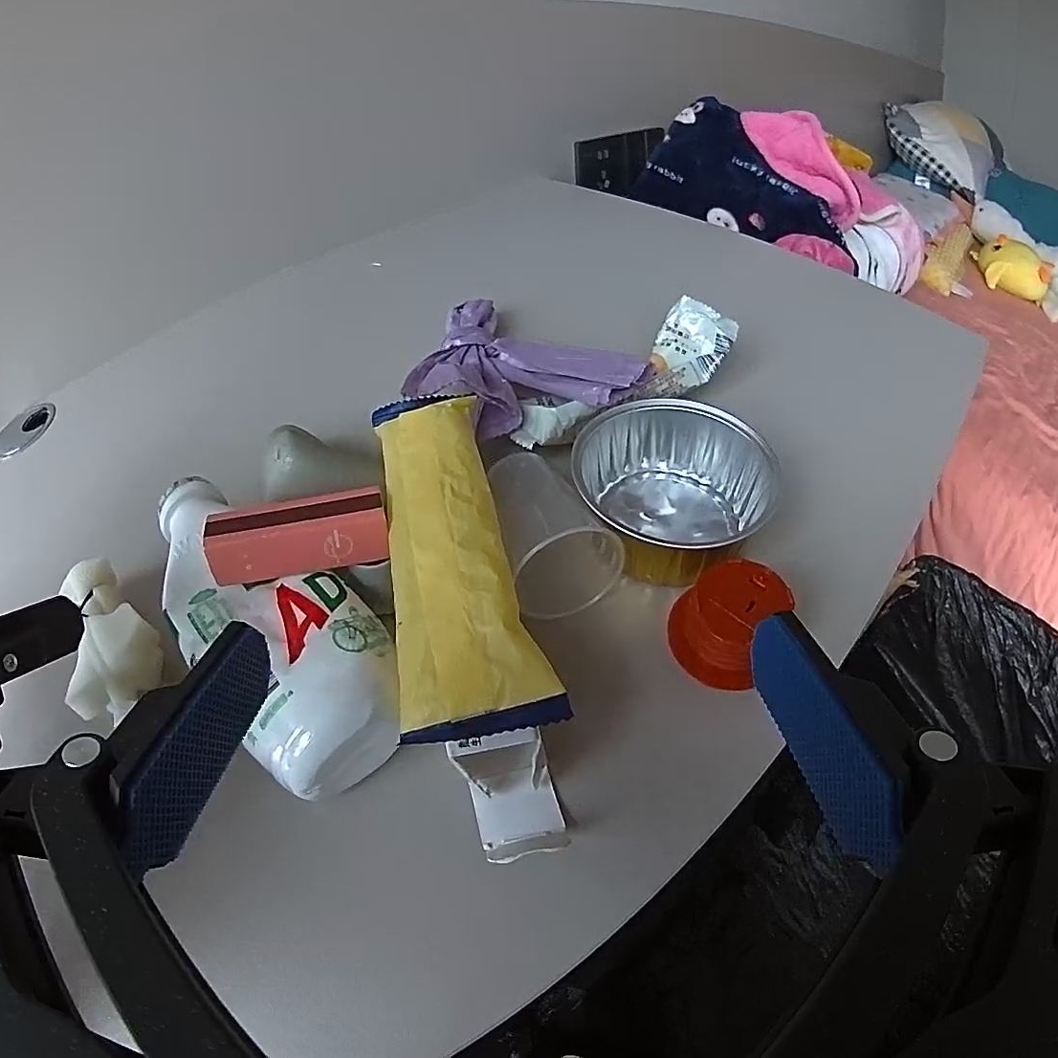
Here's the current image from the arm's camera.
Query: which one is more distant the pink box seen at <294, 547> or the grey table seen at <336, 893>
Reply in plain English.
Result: Between the grey table seen at <336, 893> and the pink box seen at <294, 547>, the one that lies farther from the camera is the pink box.
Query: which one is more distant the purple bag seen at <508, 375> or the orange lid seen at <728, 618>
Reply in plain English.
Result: Between the orange lid seen at <728, 618> and the purple bag seen at <508, 375>, the one that lies farther from the camera is the purple bag.
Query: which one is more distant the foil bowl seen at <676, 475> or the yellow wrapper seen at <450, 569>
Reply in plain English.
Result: Between the yellow wrapper seen at <450, 569> and the foil bowl seen at <676, 475>, the one that lies farther from the camera is the foil bowl.
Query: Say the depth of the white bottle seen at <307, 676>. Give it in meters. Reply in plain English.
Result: From the viewpoint of this photo, the white bottle seen at <307, 676> is 0.155 meters away.
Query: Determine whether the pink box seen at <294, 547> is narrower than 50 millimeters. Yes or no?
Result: yes
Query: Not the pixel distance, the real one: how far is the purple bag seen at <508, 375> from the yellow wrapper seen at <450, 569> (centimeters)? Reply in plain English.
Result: The real-world distance between the purple bag seen at <508, 375> and the yellow wrapper seen at <450, 569> is approximately 13.9 centimeters.
